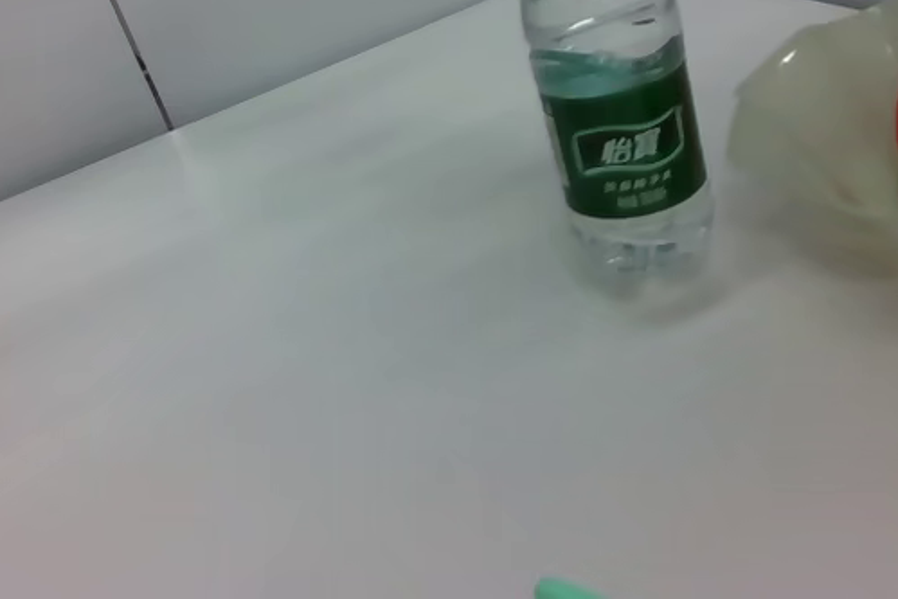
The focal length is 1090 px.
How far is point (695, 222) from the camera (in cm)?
45.2
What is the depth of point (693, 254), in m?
0.46
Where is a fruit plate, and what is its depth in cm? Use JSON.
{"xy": [814, 123], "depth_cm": 50.4}
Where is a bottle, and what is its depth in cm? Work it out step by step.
Position in the image: (598, 0)
Edge pixels: (533, 65), (681, 36)
Span in the image = √((681 − 533)² + (65 − 36)²) = 151 px
Actual span ≈ 6.0 cm
Distance from the camera = focal length × actual span ÷ span in the image = 1090 × 6.0 ÷ 151 = 43.3 cm
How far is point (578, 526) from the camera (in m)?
0.36
